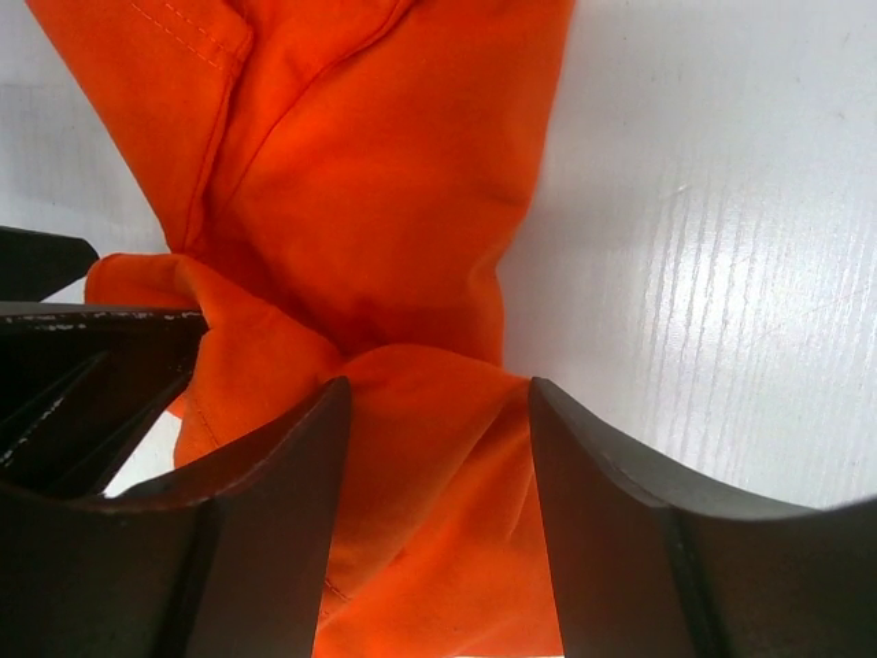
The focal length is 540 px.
In the pointing direction, the distance still to close between the jaws and the orange cloth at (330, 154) is 87 millimetres.
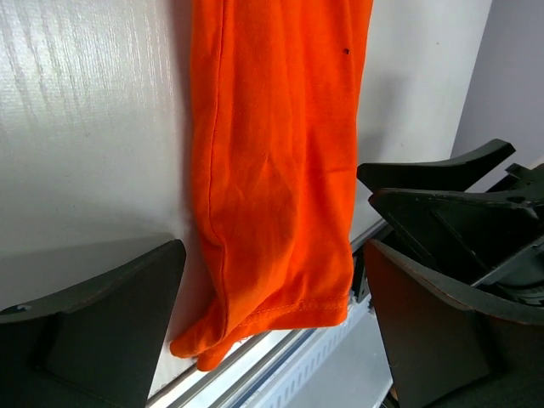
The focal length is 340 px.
In the pointing direction, the distance still to close between the jaws and the orange cloth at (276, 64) is 49 millimetres.
